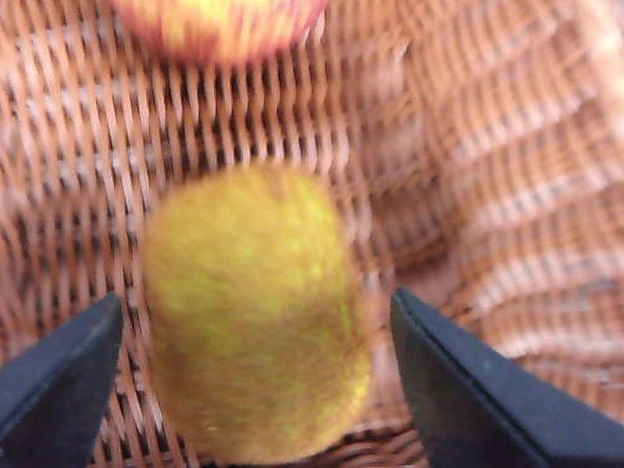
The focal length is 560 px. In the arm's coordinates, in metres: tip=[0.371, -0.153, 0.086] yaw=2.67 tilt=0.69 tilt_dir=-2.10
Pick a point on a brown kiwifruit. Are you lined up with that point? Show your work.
Brown kiwifruit: pixel (256, 308)
Spot straight below the gripper: (263, 308)
Offset right in the picture ≈ -0.002 m
Offset up in the picture ≈ -0.001 m
Picture right, in the arm's axes = (cos(yaw), sin(yaw)) = (cos(2.67), sin(2.67)) = (-0.891, 0.454)
Picture up, in the arm's axes = (-sin(yaw), cos(yaw)) = (-0.454, -0.891)
Move = offset right × picture right + offset up × picture up = -0.002 × (-0.891, 0.454) + (-0.001) × (-0.454, -0.891) = (0.002, 0.000) m
New position = tip + move = (0.371, -0.153) + (0.002, 0.000) = (0.373, -0.153) m
Length of the move = √(0.002² + 0.000²) = 0.002 m
Lined up (within 0.02 m)? 0.002 < 0.02, so yes
